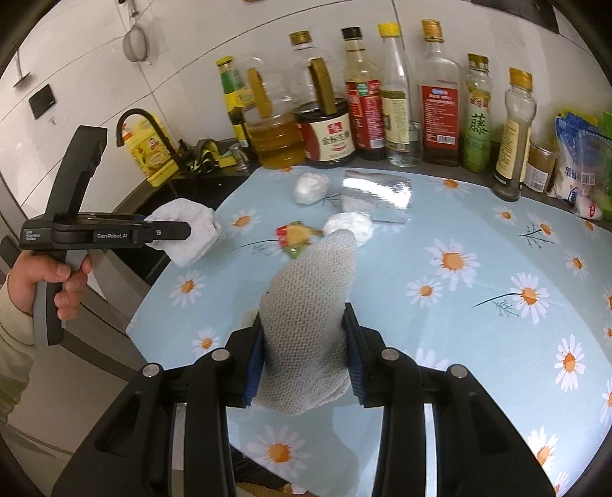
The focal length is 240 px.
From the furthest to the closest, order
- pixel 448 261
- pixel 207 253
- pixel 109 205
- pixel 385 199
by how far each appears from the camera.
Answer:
1. pixel 109 205
2. pixel 207 253
3. pixel 385 199
4. pixel 448 261

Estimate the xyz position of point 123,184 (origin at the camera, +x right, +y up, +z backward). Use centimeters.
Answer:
(-59.3, 23.1, -58.5)

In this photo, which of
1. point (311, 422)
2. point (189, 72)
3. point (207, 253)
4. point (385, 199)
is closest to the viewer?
point (311, 422)

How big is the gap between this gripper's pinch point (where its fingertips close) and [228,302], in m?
0.17

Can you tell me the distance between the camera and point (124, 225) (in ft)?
0.46

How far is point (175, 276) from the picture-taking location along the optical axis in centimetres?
32.2

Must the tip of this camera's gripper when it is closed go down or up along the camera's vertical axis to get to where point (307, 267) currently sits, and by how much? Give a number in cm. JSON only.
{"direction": "up", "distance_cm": 3.1}

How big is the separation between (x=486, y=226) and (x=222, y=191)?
51.3cm

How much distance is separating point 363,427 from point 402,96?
388 millimetres

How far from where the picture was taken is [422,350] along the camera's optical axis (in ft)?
0.57

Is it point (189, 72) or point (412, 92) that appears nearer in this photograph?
point (412, 92)

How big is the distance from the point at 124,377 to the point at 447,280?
1140 mm

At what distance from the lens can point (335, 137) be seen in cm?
35.7

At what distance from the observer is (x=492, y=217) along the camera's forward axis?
0.777 ft

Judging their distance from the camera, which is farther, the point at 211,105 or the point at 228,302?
the point at 211,105

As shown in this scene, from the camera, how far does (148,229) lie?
0.555 ft

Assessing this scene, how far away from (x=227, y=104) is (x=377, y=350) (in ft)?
1.77

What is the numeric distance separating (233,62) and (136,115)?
0.42m

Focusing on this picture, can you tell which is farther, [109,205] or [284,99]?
[109,205]

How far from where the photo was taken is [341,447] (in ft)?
0.45

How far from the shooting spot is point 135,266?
384mm

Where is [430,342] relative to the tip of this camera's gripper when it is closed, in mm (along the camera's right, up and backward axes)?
(111, -42, -46)

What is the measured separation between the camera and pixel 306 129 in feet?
1.17

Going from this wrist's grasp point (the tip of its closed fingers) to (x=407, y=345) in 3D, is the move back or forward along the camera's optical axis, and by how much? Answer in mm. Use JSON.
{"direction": "forward", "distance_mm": 52}

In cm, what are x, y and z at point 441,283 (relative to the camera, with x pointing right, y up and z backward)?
(14.0, -3.0, -20.7)

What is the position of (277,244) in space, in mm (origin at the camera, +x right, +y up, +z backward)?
(-33, 13, -308)

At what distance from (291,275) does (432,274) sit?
184mm
